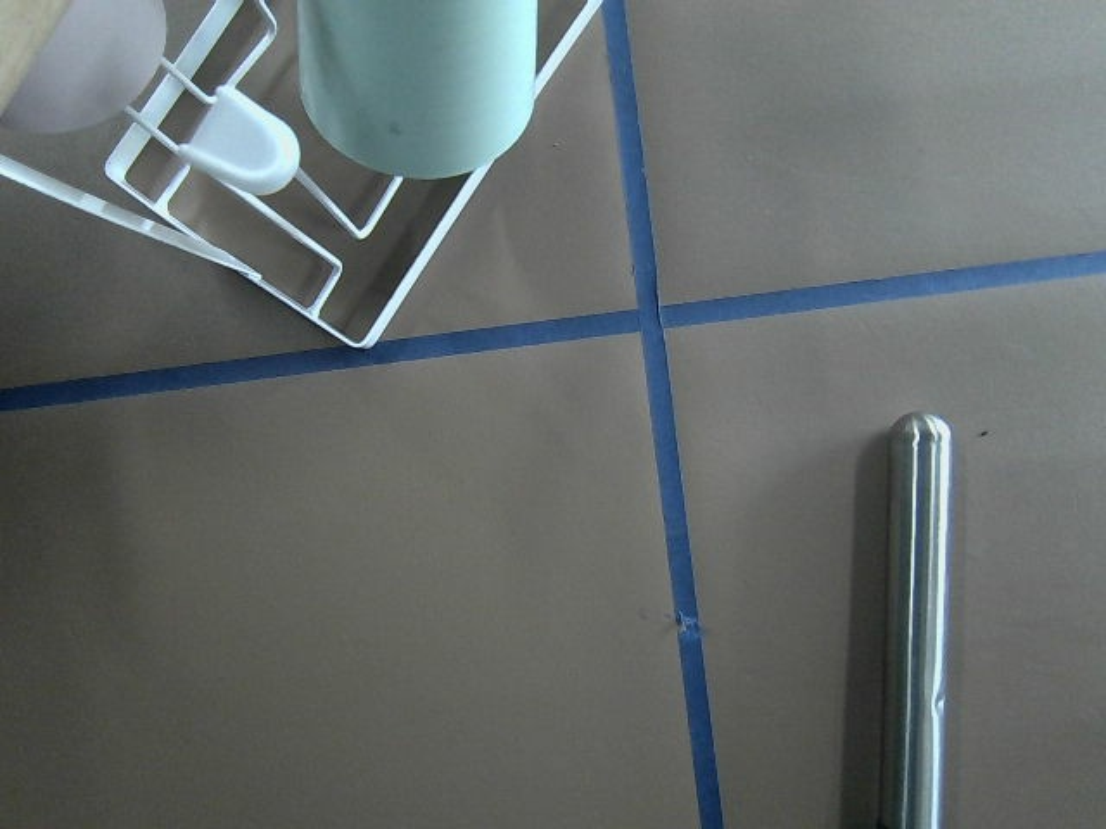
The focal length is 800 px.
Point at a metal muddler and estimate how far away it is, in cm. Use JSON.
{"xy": [911, 703], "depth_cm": 33.6}
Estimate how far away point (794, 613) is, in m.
0.348
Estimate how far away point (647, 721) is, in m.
0.350
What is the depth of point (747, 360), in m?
0.345
